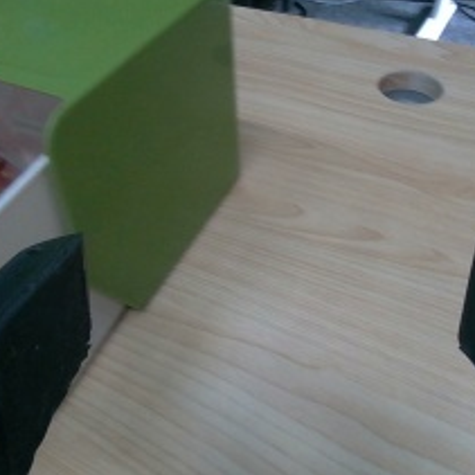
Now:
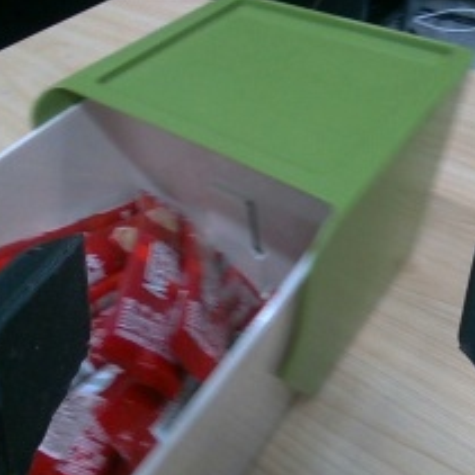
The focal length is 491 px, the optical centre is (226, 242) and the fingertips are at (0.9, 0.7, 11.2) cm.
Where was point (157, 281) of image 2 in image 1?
out of view
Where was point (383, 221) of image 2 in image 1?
[155, 128]
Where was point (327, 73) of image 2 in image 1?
[97, 3]
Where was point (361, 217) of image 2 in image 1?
[104, 112]
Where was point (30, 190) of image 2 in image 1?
out of view
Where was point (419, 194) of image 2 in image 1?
[227, 121]
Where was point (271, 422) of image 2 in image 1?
[99, 334]
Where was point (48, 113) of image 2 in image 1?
out of view
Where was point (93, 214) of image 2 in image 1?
out of view
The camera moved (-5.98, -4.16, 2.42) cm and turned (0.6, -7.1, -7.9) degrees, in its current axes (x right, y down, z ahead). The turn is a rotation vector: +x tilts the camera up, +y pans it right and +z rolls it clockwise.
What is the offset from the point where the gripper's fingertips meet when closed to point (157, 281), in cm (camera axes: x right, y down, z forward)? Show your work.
Match in image 1: out of view, so can't triangulate
Depth ≈ 17.6 cm
Right of the camera = (x - centre x) * depth / focal length = (157 - 226) * 17.6 / 491 = -2.5 cm
Down from the camera = (y - centre y) * depth / focal length = (281 - 242) * 17.6 / 491 = 1.4 cm
From the fingertips = (right, down, depth) - fingertips = (-2.5, 1.4, 17.6) - (0.9, 0.7, 11.2) = (-3.4, 0.7, 6.4) cm
Between the fingers? no
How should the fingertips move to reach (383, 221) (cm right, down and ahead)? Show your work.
Match in image 1: (155, 128)
Lens distortion: small
With the camera's turn undone = (155, 128) rotated by (-0.6, 7.1, 7.9) degrees = (232, 130)
Disparity in x = 232 - 383 = -151 px
Pixels from centre = 232 - 226 = 6 px
Depth = (focal length * move right - pixels from centre * move ahead) / disparity = (491 * (-5.98) - 6 * 2.42) / (-151) = (-2936.18 - 14.52) / (-151) = -2950.7 / (-151) = 19.5 cm
Right of the camera = (x - centre x) * depth / focal length = (383 - 226) * 19.5 / 491 = 6.2 cm
Down from the camera = (y - centre y) * depth / focal length = (221 - 242) * 19.5 / 491 = -0.8 cm
From the fingertips = (right, down, depth) - fingertips = (6.2, -0.8, 19.5) - (0.9, 0.7, 11.2) = (5.3, -1.5, 8.3) cm
Between the fingers? no
